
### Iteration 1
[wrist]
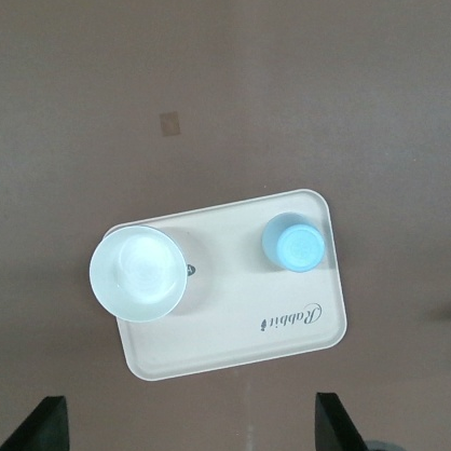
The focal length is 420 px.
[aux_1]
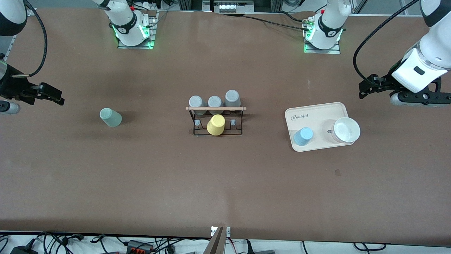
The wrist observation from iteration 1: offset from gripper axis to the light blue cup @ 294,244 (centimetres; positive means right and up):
(+9, +3)

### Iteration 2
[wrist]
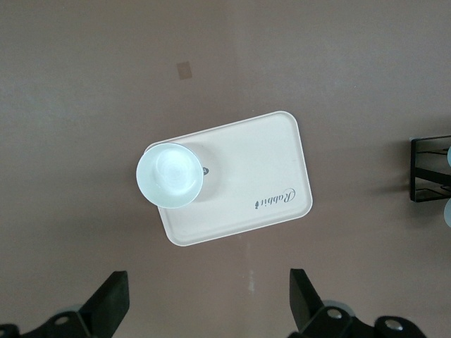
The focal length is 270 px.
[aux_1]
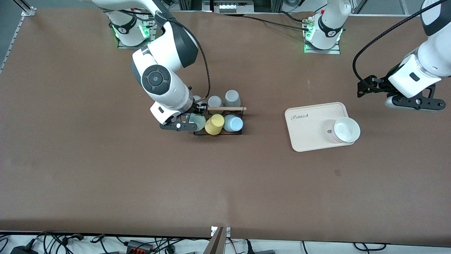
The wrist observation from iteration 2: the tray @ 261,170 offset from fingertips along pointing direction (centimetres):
39
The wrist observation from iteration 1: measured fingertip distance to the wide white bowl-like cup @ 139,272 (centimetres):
40
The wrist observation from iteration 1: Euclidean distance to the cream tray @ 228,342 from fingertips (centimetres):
42
